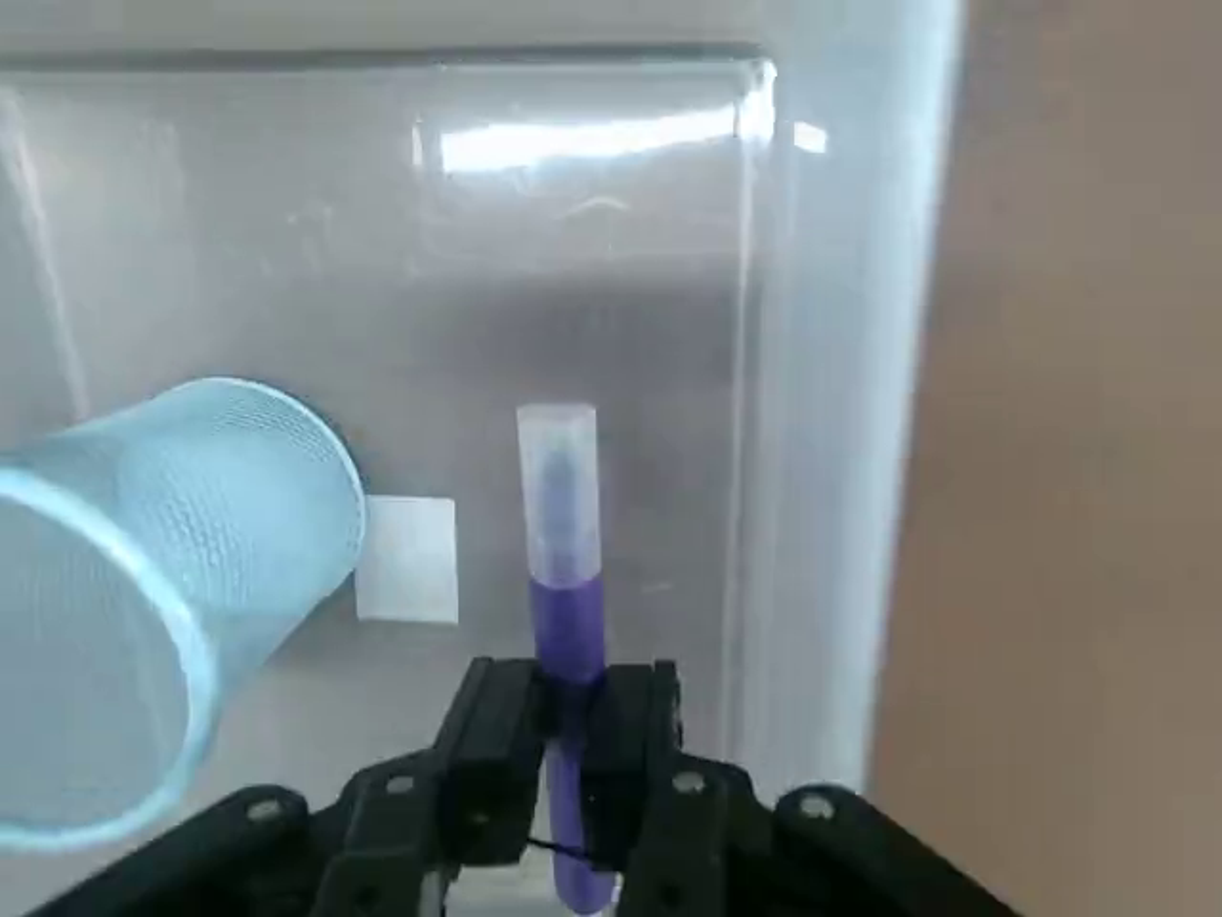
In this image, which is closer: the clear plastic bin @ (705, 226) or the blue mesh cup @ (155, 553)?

The blue mesh cup

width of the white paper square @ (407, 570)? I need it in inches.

1.2 in

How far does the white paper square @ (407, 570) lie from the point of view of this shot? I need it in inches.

9.7 in

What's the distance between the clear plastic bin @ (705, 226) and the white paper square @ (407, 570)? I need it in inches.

5.7 in

